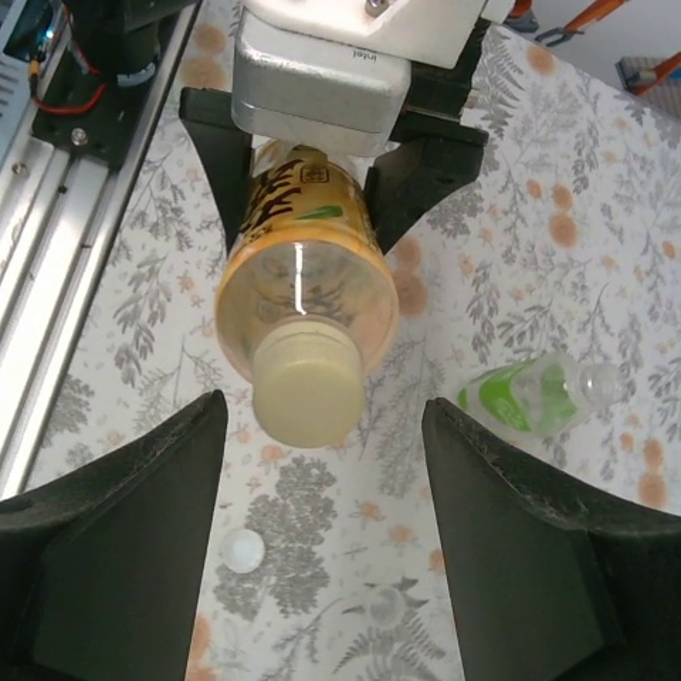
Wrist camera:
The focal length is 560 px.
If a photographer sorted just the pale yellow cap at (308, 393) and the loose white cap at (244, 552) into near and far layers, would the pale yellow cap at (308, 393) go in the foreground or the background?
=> the foreground
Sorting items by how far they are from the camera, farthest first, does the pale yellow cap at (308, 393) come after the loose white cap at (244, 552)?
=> yes
